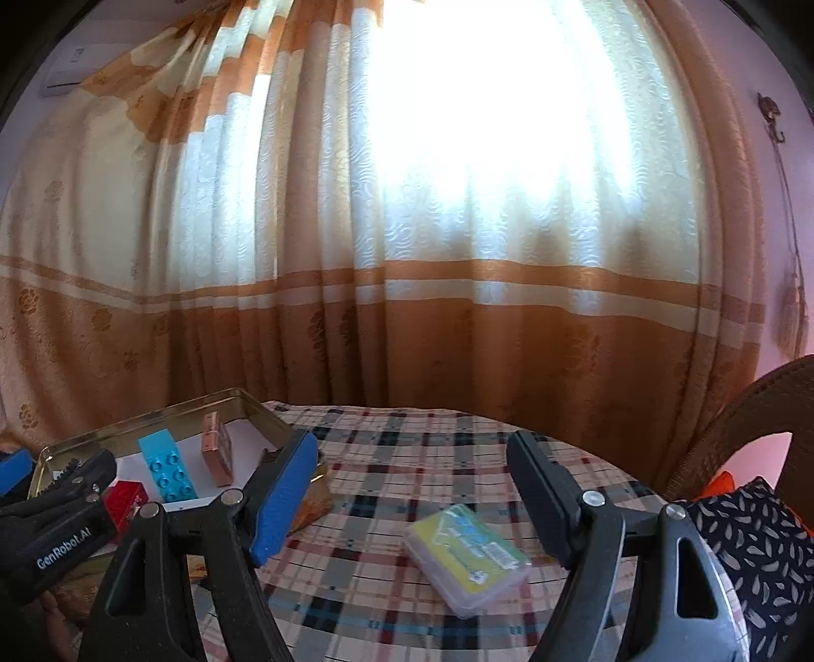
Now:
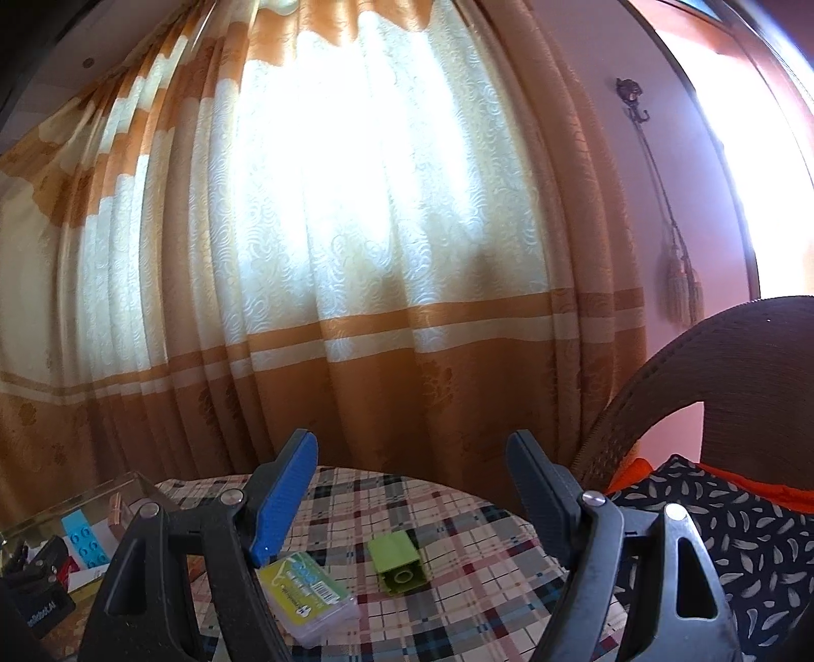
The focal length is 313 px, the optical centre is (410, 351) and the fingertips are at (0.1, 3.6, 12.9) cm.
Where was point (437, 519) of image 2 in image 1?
[591, 486]
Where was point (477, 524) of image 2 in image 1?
[628, 497]
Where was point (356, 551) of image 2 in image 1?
[509, 509]
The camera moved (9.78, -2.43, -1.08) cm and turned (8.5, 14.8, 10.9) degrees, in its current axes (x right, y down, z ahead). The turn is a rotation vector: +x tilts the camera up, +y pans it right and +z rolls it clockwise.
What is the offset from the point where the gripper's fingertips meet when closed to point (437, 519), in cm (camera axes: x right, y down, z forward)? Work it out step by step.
Match in image 1: (591, 486)
Lens distortion: too large to triangulate
Depth by eye ≈ 25.2 cm
Right of the camera ≈ 2.4 cm
Down from the camera ≈ 15.1 cm
From the fingertips = (right, down, depth) - fingertips = (2.4, 15.1, 25.2) - (0.1, 3.6, 12.9) = (2.3, 11.5, 12.3) cm
Between the fingers? no
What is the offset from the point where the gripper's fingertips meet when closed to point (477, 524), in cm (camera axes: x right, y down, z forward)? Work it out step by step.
Match in image 1: (628, 497)
Lens distortion: too large to triangulate
Depth by eye ≈ 23.4 cm
Right of the camera ≈ 5.8 cm
Down from the camera ≈ 14.8 cm
From the fingertips = (right, down, depth) - fingertips = (5.8, 14.8, 23.4) - (0.1, 3.6, 12.9) = (5.7, 11.2, 10.5) cm
Between the fingers? no
